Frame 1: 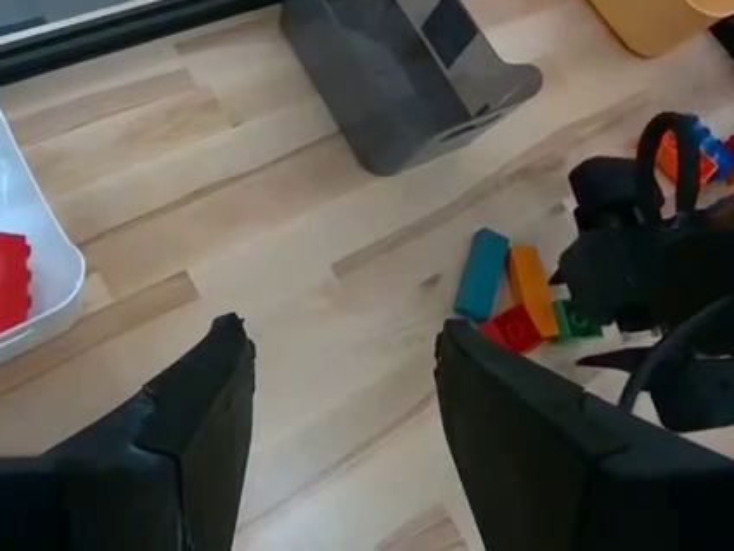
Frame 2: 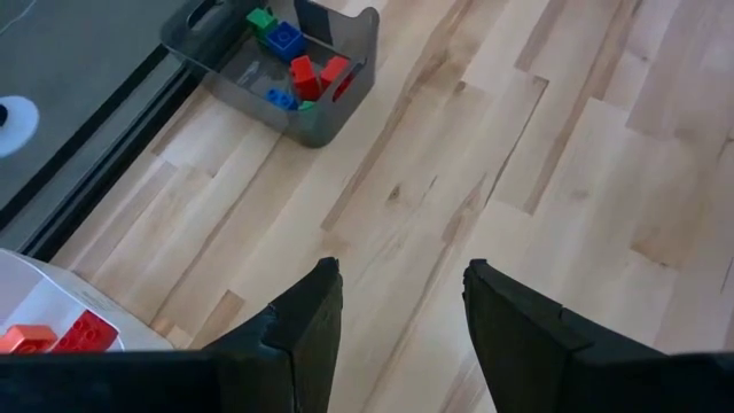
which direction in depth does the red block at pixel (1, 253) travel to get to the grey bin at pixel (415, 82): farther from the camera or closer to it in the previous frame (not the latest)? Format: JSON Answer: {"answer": "farther"}
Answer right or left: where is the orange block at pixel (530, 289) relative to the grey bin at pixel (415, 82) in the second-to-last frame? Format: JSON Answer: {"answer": "right"}
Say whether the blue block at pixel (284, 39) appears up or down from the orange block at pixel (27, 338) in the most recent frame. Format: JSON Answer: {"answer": "up"}
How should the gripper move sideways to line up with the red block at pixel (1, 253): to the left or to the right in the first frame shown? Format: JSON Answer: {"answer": "left"}
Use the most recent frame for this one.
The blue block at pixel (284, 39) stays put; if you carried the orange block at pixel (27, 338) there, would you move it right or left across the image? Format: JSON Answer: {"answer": "right"}
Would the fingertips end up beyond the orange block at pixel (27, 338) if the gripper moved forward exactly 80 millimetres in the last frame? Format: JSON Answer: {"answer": false}
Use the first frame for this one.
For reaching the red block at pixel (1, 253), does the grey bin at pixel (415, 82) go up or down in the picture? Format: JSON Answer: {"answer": "down"}
